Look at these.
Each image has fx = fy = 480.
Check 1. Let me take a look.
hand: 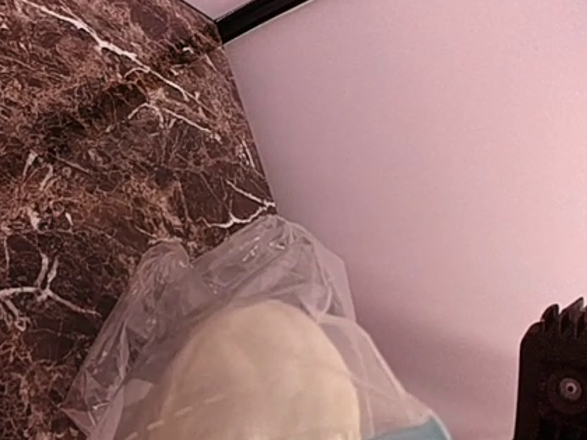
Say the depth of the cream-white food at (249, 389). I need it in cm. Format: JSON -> {"result_cm": 7.4}
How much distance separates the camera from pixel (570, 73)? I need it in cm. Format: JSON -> {"result_cm": 56.7}
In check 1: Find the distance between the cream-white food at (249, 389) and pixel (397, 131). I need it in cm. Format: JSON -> {"result_cm": 62.5}
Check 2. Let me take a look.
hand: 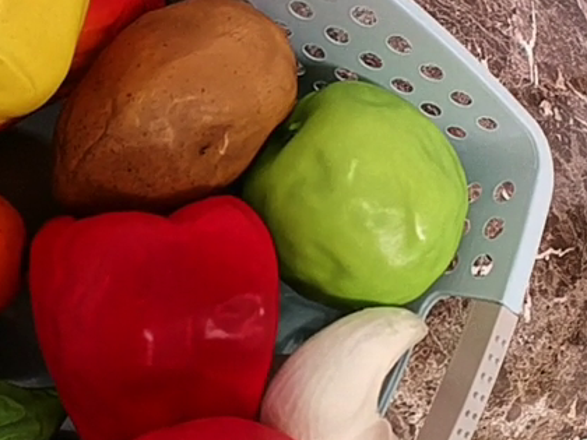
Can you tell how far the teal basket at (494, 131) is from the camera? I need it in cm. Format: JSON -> {"result_cm": 16.2}
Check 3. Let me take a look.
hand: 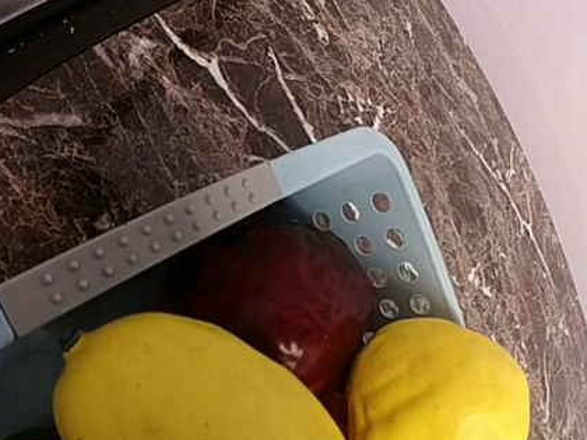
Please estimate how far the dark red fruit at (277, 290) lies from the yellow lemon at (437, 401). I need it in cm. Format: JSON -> {"result_cm": 5.9}
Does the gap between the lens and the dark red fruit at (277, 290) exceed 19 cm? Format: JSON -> {"result": false}
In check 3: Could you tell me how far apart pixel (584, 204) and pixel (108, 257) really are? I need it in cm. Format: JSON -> {"result_cm": 62.1}
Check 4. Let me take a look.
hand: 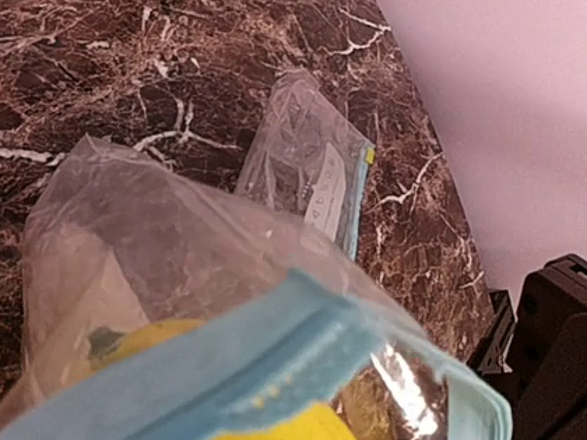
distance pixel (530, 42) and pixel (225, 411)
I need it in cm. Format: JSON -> {"result_cm": 63.9}
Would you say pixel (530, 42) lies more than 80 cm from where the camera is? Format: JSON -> {"result": false}
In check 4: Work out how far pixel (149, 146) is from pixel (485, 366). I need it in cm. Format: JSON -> {"result_cm": 49.6}
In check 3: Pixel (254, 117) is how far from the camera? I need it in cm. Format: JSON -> {"result_cm": 24.7}
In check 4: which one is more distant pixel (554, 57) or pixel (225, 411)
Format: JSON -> {"result": "pixel (554, 57)"}
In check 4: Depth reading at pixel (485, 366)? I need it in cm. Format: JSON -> {"result_cm": 56.3}
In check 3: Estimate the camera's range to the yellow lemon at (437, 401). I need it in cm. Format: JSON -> {"result_cm": 13.1}
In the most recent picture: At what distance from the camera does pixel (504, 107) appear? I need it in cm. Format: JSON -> {"result_cm": 59.8}
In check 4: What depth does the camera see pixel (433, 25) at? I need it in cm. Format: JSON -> {"result_cm": 62.3}
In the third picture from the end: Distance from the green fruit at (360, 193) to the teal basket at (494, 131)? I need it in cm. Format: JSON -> {"result_cm": 6.5}
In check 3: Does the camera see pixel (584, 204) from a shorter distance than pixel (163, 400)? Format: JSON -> {"result": false}
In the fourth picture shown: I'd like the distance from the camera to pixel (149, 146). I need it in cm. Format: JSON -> {"result_cm": 27.7}
